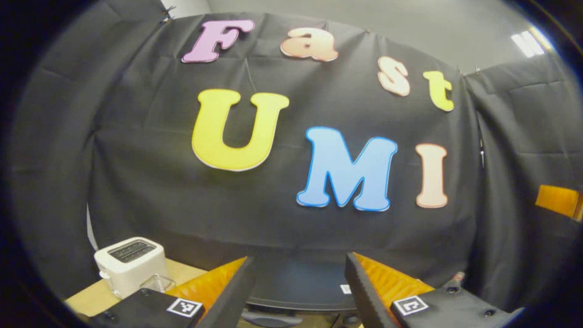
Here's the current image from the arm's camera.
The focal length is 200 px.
1. distance from the spot at pixel (296, 141) to the spot at pixel (410, 286)?
[A] 123 centimetres
[B] 64 centimetres
B
2. How far into the scene is the spot at pixel (320, 112), counting from the camera?
[A] 70 centimetres
[B] 153 centimetres
A
3. Tell me the distance from the viewpoint to the spot at pixel (218, 254).
[A] 64 centimetres
[B] 191 centimetres
[C] 37 centimetres
[D] 110 centimetres
A
4. What depth does the camera see the spot at pixel (293, 290) at?
[A] 35 centimetres
[B] 22 centimetres
[C] 14 centimetres
A
